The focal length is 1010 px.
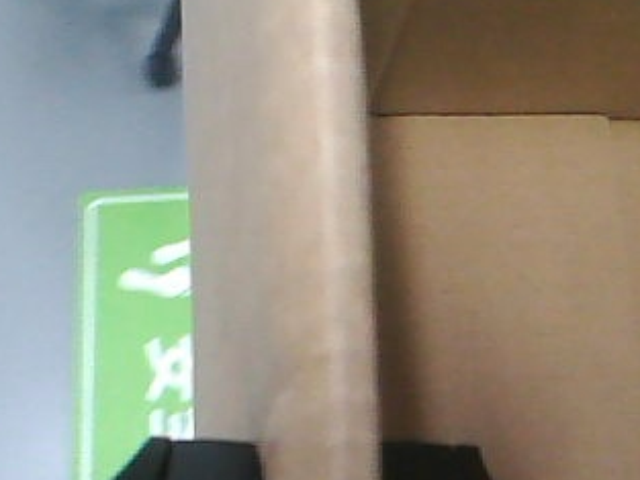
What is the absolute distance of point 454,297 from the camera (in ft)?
1.059

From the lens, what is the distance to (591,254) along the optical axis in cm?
33.4

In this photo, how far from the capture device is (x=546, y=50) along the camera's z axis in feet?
0.994

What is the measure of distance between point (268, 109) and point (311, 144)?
14 millimetres

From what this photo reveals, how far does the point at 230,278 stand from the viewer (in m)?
0.151

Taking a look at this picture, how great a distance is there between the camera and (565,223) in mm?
337

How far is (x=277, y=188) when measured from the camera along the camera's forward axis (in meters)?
0.113

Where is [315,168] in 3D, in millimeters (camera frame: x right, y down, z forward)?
(0, -7, 105)

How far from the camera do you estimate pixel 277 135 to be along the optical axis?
0.114 meters

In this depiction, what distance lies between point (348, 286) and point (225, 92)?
0.234ft

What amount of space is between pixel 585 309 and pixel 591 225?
1.15 inches

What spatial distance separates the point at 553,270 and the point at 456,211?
3.6 cm

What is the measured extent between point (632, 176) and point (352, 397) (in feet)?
0.919

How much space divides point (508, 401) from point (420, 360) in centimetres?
3.0

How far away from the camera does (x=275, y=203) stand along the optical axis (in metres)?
0.114

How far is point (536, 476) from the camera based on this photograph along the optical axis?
0.305 meters

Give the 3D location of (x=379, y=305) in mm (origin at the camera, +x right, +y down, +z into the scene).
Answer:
(19, 21, 321)

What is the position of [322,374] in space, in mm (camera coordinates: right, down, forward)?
(0, 13, 95)
